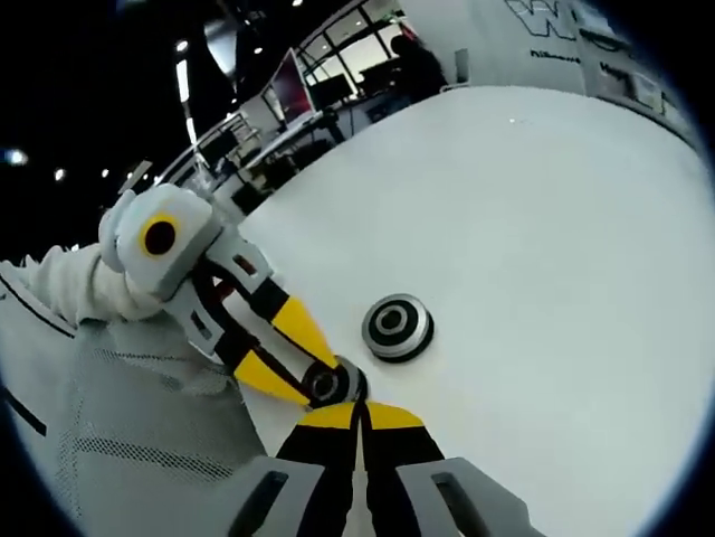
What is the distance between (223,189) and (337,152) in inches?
129.93

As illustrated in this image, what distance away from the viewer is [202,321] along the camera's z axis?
132 millimetres

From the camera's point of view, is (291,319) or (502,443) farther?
(291,319)

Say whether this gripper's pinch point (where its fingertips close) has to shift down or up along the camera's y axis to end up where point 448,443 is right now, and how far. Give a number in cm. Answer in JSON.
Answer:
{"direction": "down", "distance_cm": 2.2}

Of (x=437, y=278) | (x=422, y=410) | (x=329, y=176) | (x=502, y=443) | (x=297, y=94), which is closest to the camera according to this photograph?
(x=502, y=443)

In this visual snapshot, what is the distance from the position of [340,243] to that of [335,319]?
0.098 metres

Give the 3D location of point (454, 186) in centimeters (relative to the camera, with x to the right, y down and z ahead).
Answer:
(10.5, -11.0, 23.5)

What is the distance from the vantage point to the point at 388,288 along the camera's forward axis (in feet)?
0.607

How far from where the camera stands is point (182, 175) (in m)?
3.451

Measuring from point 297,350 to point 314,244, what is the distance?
13.8 cm

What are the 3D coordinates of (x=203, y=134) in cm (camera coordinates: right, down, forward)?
(-314.8, -301.0, 325.8)

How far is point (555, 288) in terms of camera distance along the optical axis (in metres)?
0.119

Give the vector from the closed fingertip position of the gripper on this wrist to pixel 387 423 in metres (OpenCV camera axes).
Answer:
(0.006, -0.008, -0.045)

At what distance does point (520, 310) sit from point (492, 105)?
23.51 inches

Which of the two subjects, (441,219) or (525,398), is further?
(441,219)

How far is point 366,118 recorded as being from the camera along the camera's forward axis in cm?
159.9

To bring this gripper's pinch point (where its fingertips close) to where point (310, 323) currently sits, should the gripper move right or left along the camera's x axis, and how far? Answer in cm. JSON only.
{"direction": "left", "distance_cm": 3.4}

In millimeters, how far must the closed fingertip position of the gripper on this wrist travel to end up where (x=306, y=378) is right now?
43

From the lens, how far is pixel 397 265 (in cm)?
19.7

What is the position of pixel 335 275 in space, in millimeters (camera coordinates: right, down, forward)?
(-24, -8, 223)

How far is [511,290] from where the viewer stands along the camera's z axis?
0.136 metres

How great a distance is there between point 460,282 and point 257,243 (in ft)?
1.101

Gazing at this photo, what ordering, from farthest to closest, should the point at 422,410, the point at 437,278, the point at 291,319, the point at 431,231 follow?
the point at 431,231
the point at 437,278
the point at 291,319
the point at 422,410

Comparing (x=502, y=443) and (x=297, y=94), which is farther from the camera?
(x=297, y=94)

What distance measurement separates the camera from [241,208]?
3.139m

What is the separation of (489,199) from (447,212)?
4.7 centimetres

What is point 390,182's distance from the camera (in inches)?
11.79
